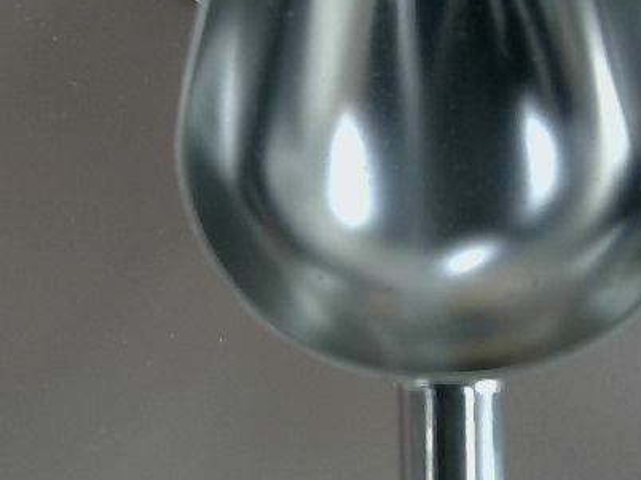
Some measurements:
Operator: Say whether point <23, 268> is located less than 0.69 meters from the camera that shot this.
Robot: yes
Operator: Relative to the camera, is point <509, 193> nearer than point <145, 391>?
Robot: yes
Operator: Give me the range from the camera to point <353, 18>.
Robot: around 0.146 meters
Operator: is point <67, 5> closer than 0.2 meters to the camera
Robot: no
